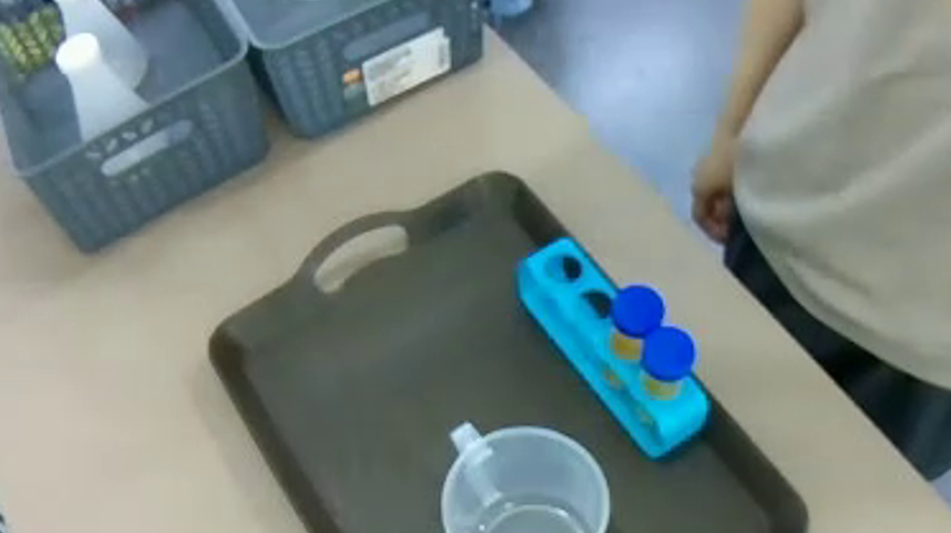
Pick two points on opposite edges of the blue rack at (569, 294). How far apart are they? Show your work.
Real span: about 17.3 cm
Opposite edges: (536, 252), (687, 438)
Span in pixels = sqrt((687 - 536)^2 + (438 - 252)^2) = 240 px
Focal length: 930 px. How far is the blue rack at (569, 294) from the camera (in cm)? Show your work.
Depth = focal length * real span / span in pixels = 930 * 17.3 / 240 = 67.0 cm
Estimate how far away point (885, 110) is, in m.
0.606
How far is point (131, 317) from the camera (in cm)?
71.2
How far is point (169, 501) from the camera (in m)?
0.634
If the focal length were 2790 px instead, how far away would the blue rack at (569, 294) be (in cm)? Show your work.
Depth = focal length * real span / span in pixels = 2790 * 17.3 / 240 = 201.1 cm
